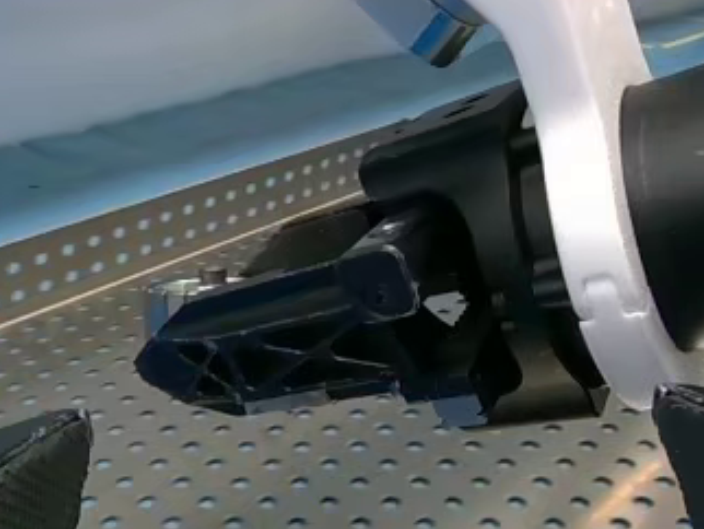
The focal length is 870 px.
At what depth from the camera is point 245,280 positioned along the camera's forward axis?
0.165 meters

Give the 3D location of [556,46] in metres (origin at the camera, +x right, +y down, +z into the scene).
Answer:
(0.030, -0.032, 0.130)

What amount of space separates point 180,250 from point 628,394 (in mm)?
411

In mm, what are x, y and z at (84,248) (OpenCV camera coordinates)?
(-149, -9, 471)

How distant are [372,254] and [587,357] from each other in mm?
42

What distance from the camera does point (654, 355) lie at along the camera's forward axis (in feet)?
0.431

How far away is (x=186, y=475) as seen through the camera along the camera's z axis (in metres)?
0.350

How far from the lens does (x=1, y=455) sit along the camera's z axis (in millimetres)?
81

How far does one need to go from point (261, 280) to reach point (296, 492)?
0.688ft

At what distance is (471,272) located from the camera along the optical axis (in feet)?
0.488

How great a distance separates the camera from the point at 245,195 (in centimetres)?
54.0

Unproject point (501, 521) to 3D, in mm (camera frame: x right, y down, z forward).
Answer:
(57, 98, 327)

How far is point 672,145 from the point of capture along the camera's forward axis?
0.129 meters

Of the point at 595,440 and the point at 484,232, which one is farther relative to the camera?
the point at 595,440

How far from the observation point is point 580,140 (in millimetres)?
129

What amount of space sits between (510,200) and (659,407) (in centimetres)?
4.2

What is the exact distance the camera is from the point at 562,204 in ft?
0.425

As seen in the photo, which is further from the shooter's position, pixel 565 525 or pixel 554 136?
pixel 565 525

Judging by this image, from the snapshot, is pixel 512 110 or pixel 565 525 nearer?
pixel 512 110

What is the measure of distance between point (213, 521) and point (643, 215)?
0.806ft

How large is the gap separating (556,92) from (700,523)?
64mm
